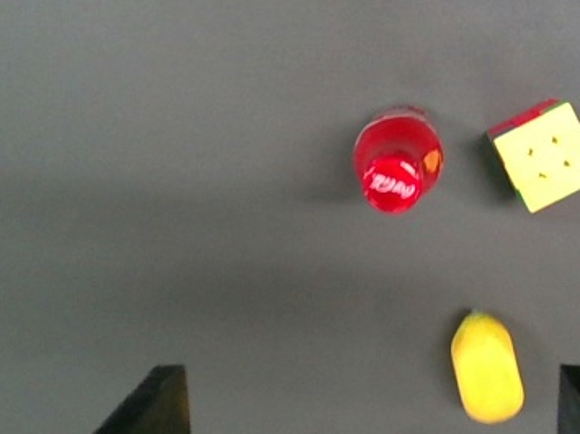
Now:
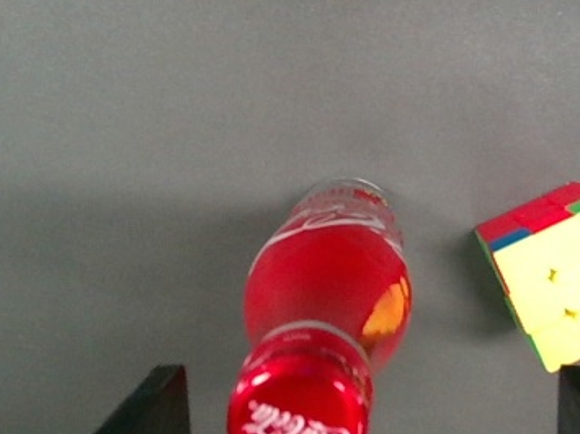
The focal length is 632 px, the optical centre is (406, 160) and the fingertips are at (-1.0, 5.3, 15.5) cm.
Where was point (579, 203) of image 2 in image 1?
[546, 108]
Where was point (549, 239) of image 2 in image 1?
[527, 129]
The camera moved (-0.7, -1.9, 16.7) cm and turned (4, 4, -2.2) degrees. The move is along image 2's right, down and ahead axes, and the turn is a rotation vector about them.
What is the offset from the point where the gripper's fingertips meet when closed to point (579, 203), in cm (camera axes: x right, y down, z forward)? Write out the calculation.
In image 1: (546, 108)
Lens distortion: small
Corrected for the turn = (546, 108) rotated by (-4, -4, 2.2) degrees = (501, 157)
Shift in x = 501 - 579 = -78 px
Pixels from centre = 501 - 406 = 95 px
Depth = (focal length * move right - pixels from centre * move ahead) / shift = (632 * (-0.7) - 95 * 16.7) / (-78) = (-442.4 - 1586.5) / (-78) = -2028.9 / (-78) = 26.0 cm
Right of the camera = (x - centre x) * depth / focal length = (579 - 406) * 26.0 / 632 = 7.1 cm
Down from the camera = (y - centre y) * depth / focal length = (203 - 160) * 26.0 / 632 = 1.8 cm
Offset = (right, down, depth) - fingertips = (7.1, 1.8, 26.0) - (-1.0, 5.3, 15.5) = (8.1, -3.5, 10.5) cm
If I closed now, would that point be between the fingertips? no
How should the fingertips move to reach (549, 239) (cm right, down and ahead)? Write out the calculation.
In image 1: (527, 129)
Lens distortion: small
Corrected for the turn = (527, 129) rotated by (-4, -4, 2.2) degrees = (482, 177)
Shift in x = 482 - 549 = -67 px
Pixels from centre = 482 - 406 = 76 px
Depth = (focal length * move right - pixels from centre * move ahead) / shift = (632 * (-0.7) - 76 * 16.7) / (-67) = (-442.4 - 1269.2) / (-67) = -1711.6 / (-67) = 25.5 cm
Right of the camera = (x - centre x) * depth / focal length = (549 - 406) * 25.5 / 632 = 5.8 cm
Down from the camera = (y - centre y) * depth / focal length = (239 - 160) * 25.5 / 632 = 3.2 cm
Offset = (right, down, depth) - fingertips = (5.8, 3.2, 25.5) - (-1.0, 5.3, 15.5) = (6.8, -2.1, 10.0) cm
If I closed now, would that point be between the fingertips? no
